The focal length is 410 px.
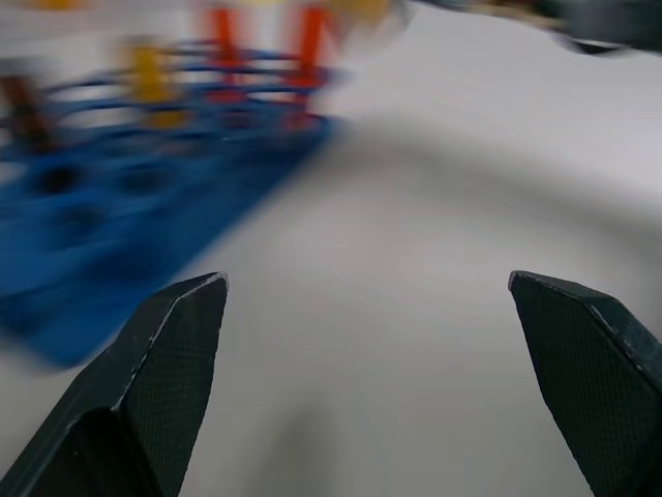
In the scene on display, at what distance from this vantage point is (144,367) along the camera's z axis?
61mm

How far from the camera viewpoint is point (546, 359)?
0.086 m

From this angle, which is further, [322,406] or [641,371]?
[322,406]

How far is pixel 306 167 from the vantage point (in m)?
0.285

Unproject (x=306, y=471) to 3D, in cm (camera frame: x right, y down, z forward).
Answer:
(-0.8, 7.5, 13.6)

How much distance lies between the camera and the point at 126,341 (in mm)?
66

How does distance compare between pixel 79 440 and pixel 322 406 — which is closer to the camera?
pixel 79 440

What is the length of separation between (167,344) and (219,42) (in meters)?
0.284

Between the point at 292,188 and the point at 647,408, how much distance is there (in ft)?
0.745

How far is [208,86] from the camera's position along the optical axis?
0.957 ft

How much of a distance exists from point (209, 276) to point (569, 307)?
0.076 meters

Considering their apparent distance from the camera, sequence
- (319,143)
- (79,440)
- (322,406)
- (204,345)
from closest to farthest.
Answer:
(79,440)
(204,345)
(322,406)
(319,143)

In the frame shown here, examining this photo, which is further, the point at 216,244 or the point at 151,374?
the point at 216,244

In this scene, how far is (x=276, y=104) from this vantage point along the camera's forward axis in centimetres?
28.1

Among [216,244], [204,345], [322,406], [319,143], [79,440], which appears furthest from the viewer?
[319,143]

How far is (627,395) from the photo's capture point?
6.2 cm

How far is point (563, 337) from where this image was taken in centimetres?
8.0

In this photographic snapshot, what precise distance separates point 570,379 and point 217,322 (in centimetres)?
7.5

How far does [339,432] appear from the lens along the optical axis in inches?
5.80

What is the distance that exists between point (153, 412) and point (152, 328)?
0.52 inches

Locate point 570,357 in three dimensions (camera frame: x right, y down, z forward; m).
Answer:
(0.046, 0.021, 0.077)

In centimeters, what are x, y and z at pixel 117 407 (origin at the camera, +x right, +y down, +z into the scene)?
(-2.9, 2.2, 5.5)

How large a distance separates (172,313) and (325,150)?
0.814 feet
